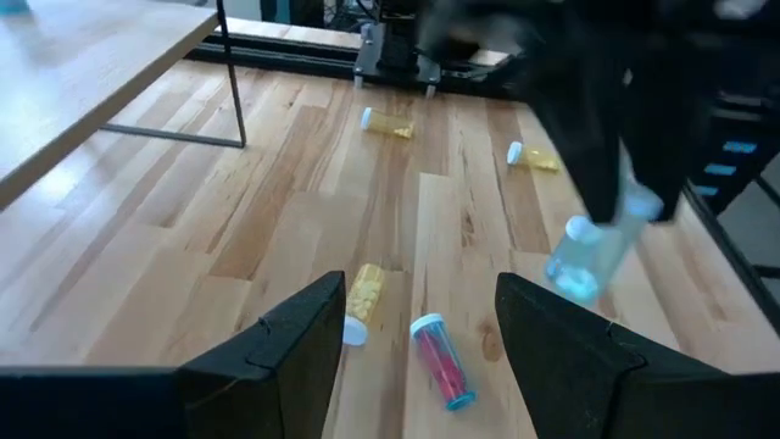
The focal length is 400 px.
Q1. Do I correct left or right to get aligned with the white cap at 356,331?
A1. Left

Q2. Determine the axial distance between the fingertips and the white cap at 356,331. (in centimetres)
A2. 14 cm

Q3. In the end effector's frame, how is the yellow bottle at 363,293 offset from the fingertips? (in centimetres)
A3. Left by 3 cm, down by 11 cm, forward by 19 cm

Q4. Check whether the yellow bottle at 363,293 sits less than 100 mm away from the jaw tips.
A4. No

